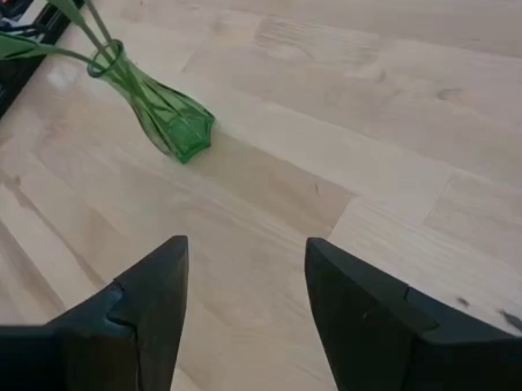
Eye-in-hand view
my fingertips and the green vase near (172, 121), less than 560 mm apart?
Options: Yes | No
Yes
